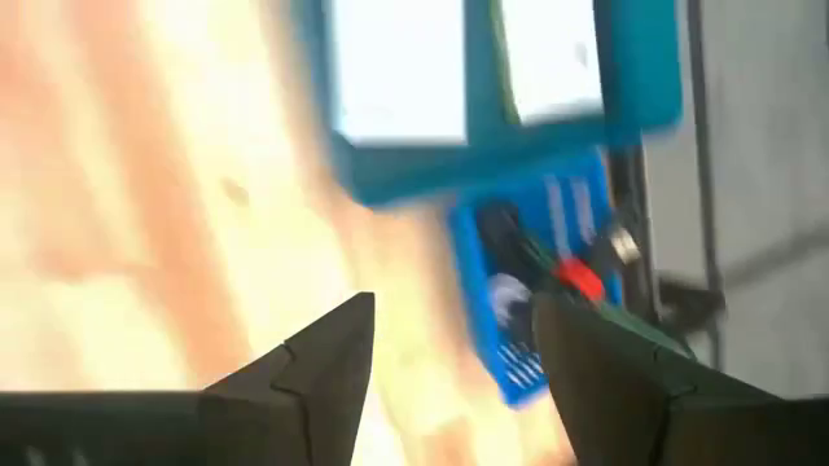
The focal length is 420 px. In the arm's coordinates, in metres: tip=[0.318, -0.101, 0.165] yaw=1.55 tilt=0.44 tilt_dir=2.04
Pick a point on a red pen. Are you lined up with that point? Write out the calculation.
Red pen: at (579, 275)
Going straight down, the gripper lands at: (326, 225)
Offset right in the image ~ 0.157 m
Offset up in the image ~ -0.033 m
Image right, in the arm's axes = (cos(yaw), sin(yaw)) = (cos(1.55), sin(1.55)) = (0.021, 1.000)
Image up, in the arm's axes = (-sin(yaw), cos(yaw)) = (-1.000, 0.021)
Move = offset right * image right + offset up * image up = 0.157 * (0.021, 1.000) + (-0.033) * (-1.000, 0.021) = (0.036, 0.156) m
Target = tip + move = (0.318, -0.101) + (0.036, 0.156) = (0.354, 0.055) m
Distance to move = sqrt(0.036**2 + 0.156**2) = 0.160 m
Lined up (within 0.02 m)? 0.160 >= 0.02, so no
